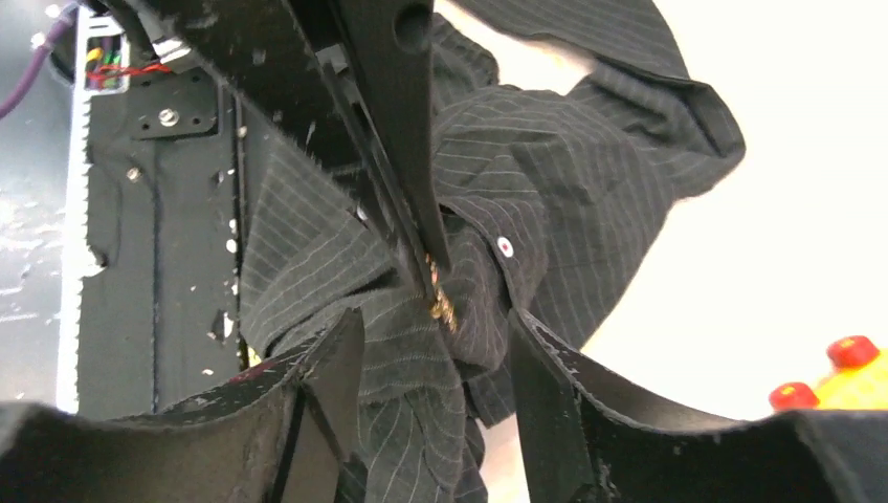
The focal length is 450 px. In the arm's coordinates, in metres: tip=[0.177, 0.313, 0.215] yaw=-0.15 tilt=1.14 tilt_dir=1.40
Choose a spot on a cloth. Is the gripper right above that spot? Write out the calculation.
Cloth: pixel (565, 170)
Where the gripper would land: (430, 323)
Offset right in the picture ≈ 0.088 m
Offset up in the picture ≈ 0.108 m
Picture right, in the arm's axes = (cos(yaw), sin(yaw)) = (cos(-0.15), sin(-0.15)) = (0.989, -0.149)
Picture up, in the arm's axes = (-sin(yaw), cos(yaw)) = (0.149, 0.989)
Move = offset right * picture right + offset up * picture up = 0.088 * (0.989, -0.149) + 0.108 * (0.149, 0.989) = (0.103, 0.094) m
Goal = tip + move = (0.177, 0.313) + (0.103, 0.094) = (0.280, 0.407) m
Length of the move = sqrt(0.103^2 + 0.094^2) = 0.139 m
Lined up (within 0.02 m)? 0.139 >= 0.02, so no
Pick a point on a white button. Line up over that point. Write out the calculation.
White button: pixel (504, 243)
Where the gripper would land: (430, 323)
Offset right in the picture ≈ 0.039 m
Offset up in the picture ≈ 0.046 m
Picture right, in the arm's axes = (cos(yaw), sin(yaw)) = (cos(-0.15), sin(-0.15)) = (0.989, -0.149)
Picture up, in the arm's axes = (-sin(yaw), cos(yaw)) = (0.149, 0.989)
Move = offset right * picture right + offset up * picture up = 0.039 * (0.989, -0.149) + 0.046 * (0.149, 0.989) = (0.045, 0.040) m
Goal = tip + move = (0.177, 0.313) + (0.045, 0.040) = (0.222, 0.353) m
Length of the move = sqrt(0.045^2 + 0.040^2) = 0.060 m
Lined up already (within 0.02 m)? 0.060 >= 0.02, so no
